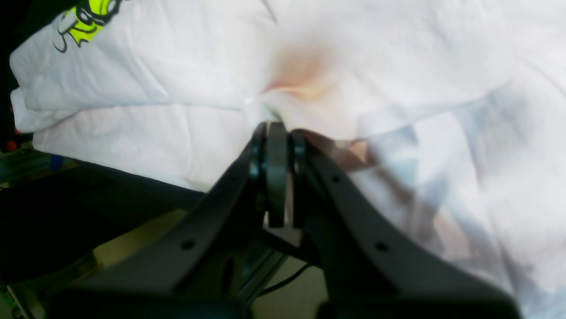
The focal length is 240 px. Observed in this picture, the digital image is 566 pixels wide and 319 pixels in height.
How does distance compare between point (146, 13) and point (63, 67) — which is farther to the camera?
point (63, 67)

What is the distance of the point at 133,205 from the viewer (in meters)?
0.966

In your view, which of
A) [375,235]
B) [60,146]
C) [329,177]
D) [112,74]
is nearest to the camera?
[375,235]

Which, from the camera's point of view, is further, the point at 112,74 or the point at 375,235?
the point at 112,74

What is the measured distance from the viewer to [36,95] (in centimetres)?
30.9

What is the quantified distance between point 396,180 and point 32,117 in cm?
48.3

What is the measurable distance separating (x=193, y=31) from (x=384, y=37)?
101 millimetres

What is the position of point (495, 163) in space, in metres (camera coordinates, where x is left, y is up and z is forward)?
(-0.091, -0.002, 0.104)

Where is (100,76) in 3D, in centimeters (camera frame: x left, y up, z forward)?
(16.1, 7.3, 21.1)

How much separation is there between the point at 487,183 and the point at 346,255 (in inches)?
3.39

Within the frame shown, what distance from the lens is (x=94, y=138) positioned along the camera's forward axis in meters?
0.280

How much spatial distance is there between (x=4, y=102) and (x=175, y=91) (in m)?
0.498

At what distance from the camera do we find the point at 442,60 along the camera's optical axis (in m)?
0.098

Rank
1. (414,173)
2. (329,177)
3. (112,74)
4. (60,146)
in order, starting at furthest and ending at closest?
(60,146)
(112,74)
(414,173)
(329,177)

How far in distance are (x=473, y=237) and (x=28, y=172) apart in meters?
1.034

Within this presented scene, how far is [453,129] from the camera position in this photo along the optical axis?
0.352 feet

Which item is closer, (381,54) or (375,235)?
(375,235)

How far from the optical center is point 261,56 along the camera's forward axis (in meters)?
0.124

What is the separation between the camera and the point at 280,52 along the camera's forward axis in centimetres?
11.9

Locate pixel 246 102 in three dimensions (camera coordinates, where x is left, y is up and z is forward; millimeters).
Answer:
(22, 33, 139)

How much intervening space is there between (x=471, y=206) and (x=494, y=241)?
20 mm

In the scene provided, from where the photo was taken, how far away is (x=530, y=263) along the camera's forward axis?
109mm

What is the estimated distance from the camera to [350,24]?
4.19 inches
